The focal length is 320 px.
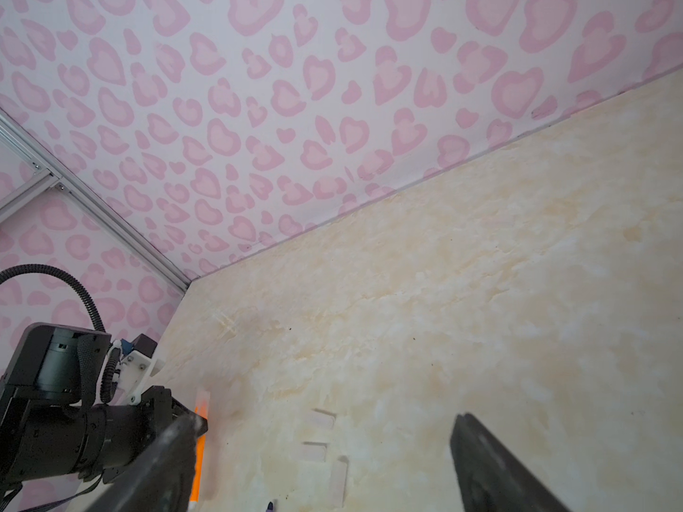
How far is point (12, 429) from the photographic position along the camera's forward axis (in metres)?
0.253

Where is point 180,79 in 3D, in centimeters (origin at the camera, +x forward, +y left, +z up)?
(56.2, 29.9, 30.3)

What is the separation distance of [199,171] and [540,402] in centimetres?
69.1

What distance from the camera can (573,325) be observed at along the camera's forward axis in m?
0.315

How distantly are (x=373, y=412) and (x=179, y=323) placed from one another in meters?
0.573

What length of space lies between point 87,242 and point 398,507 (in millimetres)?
835

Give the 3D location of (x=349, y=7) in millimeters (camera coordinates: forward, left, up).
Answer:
(475, -11, 349)

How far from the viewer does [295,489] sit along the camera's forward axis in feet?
1.127

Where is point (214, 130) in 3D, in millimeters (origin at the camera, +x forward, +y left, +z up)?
(617, 257, 235)

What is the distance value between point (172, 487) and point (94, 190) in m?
0.897

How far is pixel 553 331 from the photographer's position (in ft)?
1.052

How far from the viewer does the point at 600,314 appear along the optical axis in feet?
1.019

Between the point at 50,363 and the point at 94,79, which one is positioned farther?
the point at 94,79

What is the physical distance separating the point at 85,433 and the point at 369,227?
0.473 meters

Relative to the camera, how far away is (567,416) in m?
0.273

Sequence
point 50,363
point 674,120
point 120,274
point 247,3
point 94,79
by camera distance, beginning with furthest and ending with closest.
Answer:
point 120,274, point 94,79, point 247,3, point 674,120, point 50,363

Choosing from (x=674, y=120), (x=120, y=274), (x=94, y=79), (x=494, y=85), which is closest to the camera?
(x=674, y=120)

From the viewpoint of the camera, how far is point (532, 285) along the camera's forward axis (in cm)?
36.1

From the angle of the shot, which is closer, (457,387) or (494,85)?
(457,387)

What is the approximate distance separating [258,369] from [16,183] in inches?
26.12

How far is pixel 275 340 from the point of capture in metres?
0.522

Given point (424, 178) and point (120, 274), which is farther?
point (120, 274)

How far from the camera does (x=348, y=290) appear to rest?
51.0cm
